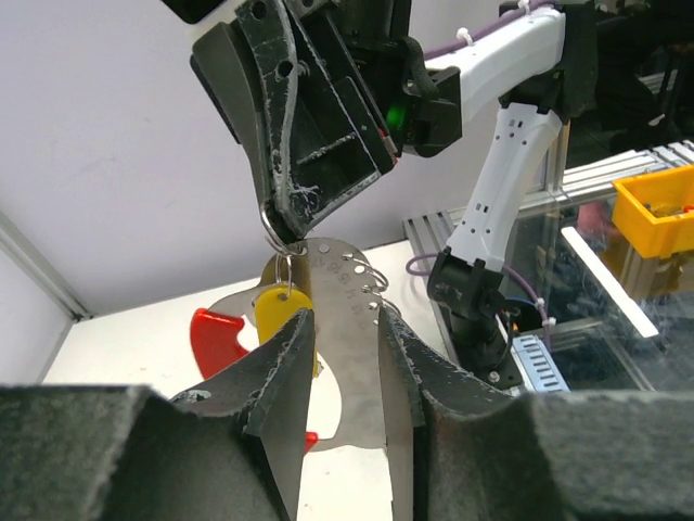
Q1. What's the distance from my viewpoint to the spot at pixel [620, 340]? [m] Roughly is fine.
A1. 0.55 metres

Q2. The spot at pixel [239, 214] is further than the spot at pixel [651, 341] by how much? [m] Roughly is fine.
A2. 0.24 metres

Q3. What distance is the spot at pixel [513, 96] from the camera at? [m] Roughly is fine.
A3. 0.46 metres

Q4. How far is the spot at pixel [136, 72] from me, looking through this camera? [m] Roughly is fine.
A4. 0.61 metres

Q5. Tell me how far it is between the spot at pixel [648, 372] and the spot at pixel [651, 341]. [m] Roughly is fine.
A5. 0.05 metres

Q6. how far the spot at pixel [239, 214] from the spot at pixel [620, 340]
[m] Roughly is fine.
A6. 0.64 metres

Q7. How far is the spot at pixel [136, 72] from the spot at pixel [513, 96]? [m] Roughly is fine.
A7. 0.52 metres

